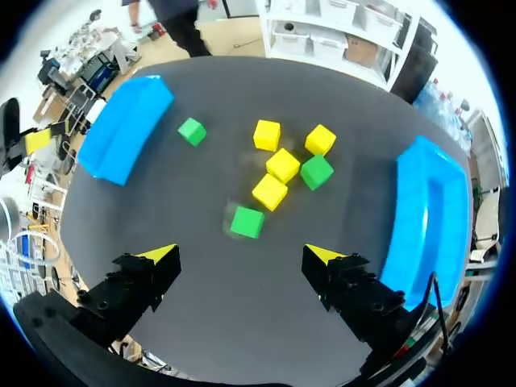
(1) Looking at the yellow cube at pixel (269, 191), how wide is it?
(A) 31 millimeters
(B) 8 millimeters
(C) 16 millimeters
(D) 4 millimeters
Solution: A
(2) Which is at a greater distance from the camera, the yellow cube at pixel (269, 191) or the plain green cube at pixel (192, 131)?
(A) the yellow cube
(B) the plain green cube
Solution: B
